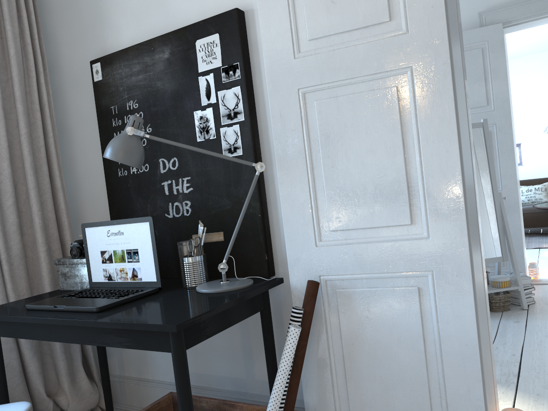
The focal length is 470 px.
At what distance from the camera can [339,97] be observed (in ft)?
5.72

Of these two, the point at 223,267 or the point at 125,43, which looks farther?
the point at 125,43

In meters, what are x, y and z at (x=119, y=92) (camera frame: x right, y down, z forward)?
(-0.79, -0.62, 2.41)

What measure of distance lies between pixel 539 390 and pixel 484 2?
345cm

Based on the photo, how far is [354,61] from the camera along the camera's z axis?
1.71m

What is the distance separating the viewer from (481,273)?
6.12 feet

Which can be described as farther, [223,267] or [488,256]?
[488,256]

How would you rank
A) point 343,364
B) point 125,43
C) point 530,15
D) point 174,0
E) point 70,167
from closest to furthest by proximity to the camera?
point 343,364
point 174,0
point 125,43
point 70,167
point 530,15

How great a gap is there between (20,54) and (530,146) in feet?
24.8

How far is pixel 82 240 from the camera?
7.23 ft

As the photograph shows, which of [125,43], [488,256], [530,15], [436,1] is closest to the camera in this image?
[436,1]

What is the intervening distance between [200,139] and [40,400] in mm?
1534

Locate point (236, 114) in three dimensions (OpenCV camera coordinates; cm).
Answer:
(-16, -43, 206)

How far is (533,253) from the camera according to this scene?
18.9 ft

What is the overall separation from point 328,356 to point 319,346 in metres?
0.05

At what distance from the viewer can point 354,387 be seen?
182 centimetres

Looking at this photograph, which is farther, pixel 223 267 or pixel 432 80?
pixel 223 267

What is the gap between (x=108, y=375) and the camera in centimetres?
246

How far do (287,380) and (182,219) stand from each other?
94 cm

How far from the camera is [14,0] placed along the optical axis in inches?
98.1

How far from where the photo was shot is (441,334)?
1684 mm

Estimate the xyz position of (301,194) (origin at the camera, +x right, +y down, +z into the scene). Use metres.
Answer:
(0.10, -0.08, 1.83)

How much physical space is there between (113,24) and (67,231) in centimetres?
112
